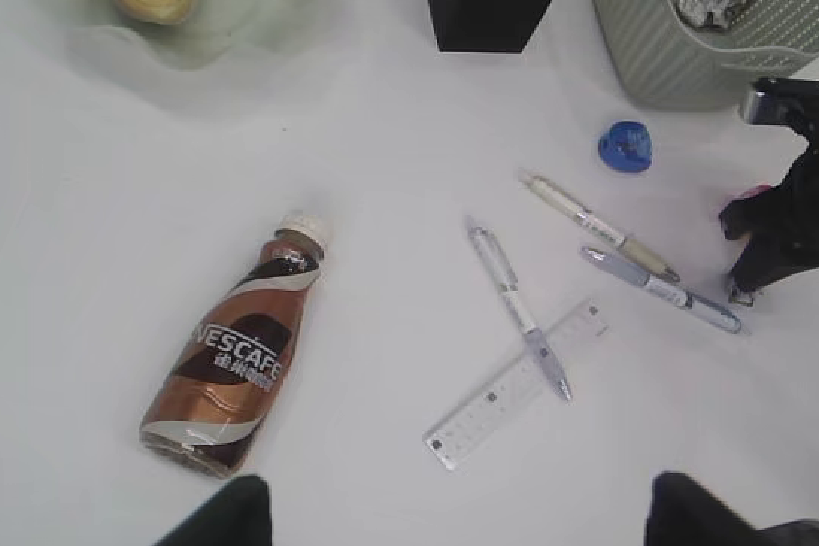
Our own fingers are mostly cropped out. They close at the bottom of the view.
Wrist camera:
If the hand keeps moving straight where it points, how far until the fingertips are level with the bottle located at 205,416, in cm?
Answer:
About 24.0 centimetres.
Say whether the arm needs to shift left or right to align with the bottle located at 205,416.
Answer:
Left, as far as I can tell.
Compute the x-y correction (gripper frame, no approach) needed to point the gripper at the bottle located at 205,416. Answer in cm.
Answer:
Move 13.0 centimetres left and 10.5 centimetres down.
